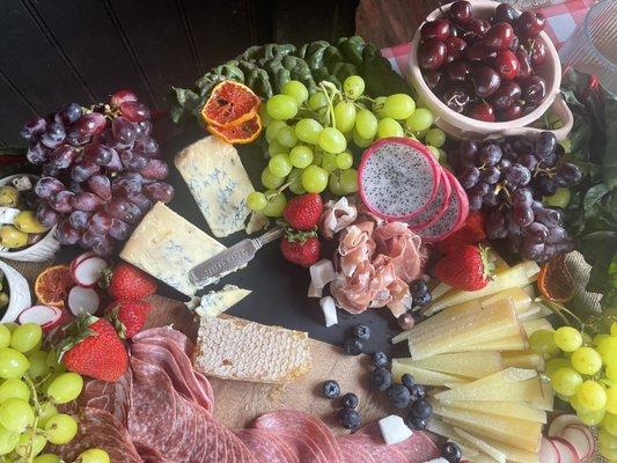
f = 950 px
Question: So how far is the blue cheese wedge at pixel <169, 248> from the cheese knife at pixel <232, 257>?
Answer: 5.8 centimeters

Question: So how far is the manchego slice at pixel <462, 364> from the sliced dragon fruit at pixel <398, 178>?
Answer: 17.5 centimeters

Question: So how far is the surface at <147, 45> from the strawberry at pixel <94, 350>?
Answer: 46.6 centimeters

